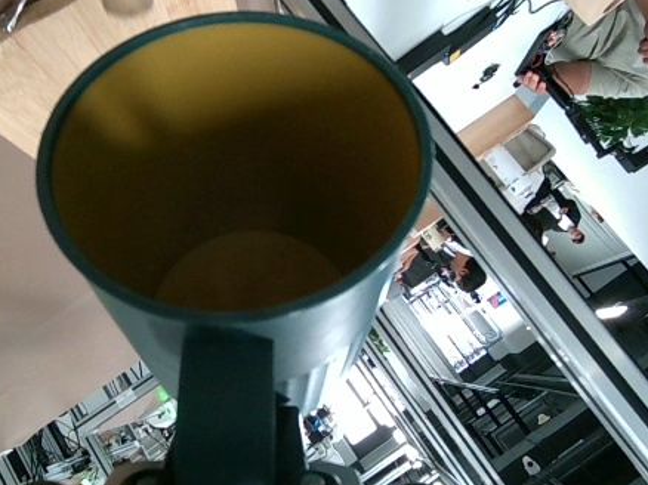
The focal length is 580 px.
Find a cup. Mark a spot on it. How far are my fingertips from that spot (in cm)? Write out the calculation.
Where the fingertips would meet: pixel (240, 459), depth ≈ 16.4 cm
Cup: pixel (231, 164), depth ≈ 17.2 cm
Ahead = object depth - fingertip depth = 17.2 - 16.4 = 0.8 cm
Right of the fingertips ≈ -0.3 cm
Down from the fingertips ≈ -8.6 cm
Total distance = √(ahead² + right² + down²) = √(0.8² + (-0.3)² + (-8.6)²) = 8.6 cm
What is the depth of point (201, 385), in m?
0.10
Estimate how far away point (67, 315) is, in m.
1.01
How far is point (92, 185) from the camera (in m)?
0.13
